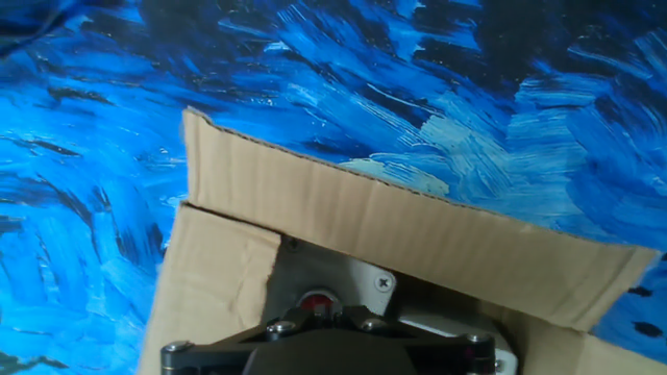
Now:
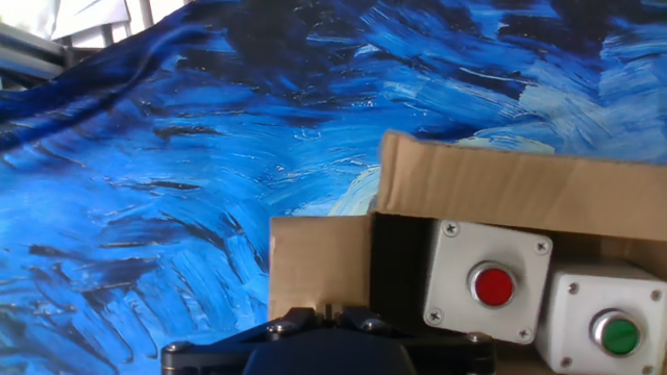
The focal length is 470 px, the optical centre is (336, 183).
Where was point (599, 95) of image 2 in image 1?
[506, 138]
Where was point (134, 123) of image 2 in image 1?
[29, 77]
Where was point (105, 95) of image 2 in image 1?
[8, 43]
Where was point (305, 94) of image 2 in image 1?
[206, 79]
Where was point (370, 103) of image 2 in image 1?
[270, 102]
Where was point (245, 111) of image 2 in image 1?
[141, 86]
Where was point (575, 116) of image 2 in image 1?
[477, 156]
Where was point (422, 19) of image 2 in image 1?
[339, 26]
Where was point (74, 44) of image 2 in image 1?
out of view
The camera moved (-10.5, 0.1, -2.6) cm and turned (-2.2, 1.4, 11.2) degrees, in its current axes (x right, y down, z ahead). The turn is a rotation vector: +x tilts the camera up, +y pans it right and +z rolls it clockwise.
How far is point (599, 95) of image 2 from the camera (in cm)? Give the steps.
Match in image 1: (506, 138)
Lens distortion: small
Corrected for the turn = (506, 138) rotated by (2.2, -1.4, -11.2) degrees = (480, 89)
Disparity in x = 480 - 599 = -119 px
Pixels from centre = 480 - 336 = 144 px
Depth = (focal length * move right - pixels from centre * move ahead) / disparity = (470 * (-10.5) - 144 * (-2.6)) / (-119) = (-4935 - (-374.4)) / (-119) = -4560.6 / (-119) = 38.3 cm
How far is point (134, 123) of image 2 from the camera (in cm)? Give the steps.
Match in image 1: (29, 77)
Lens distortion: small
Corrected for the turn = (29, 77) rotated by (2.2, -1.4, -11.2) degrees = (-7, 121)
Disparity in x = -7 - 134 = -141 px
Pixels from centre = -7 - 336 = -343 px
Depth = (focal length * move right - pixels from centre * move ahead) / disparity = (470 * (-10.5) - (-343) * (-2.6)) / (-141) = (-4935 - 891.8) / (-141) = -5826.8 / (-141) = 41.3 cm
